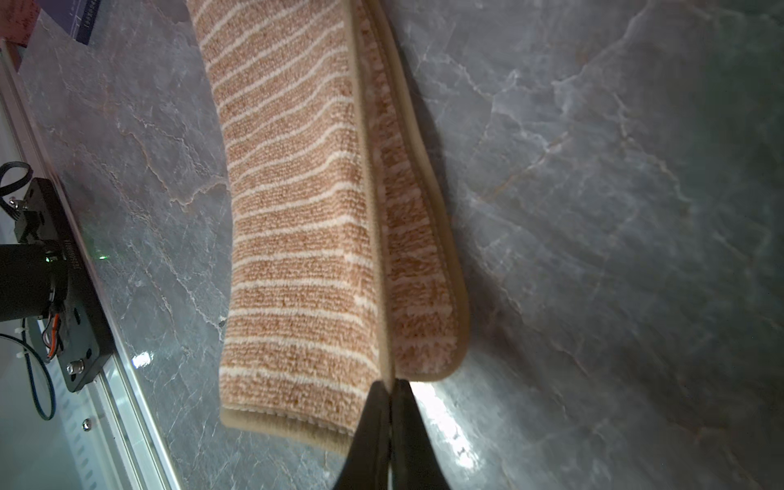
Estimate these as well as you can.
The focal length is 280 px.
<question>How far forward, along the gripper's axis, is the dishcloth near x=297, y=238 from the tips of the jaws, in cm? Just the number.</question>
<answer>7.7</answer>
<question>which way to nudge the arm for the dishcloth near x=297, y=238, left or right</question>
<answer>left</answer>
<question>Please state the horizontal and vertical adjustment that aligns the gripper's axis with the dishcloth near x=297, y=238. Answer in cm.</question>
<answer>left 5.2, up 2.0</answer>
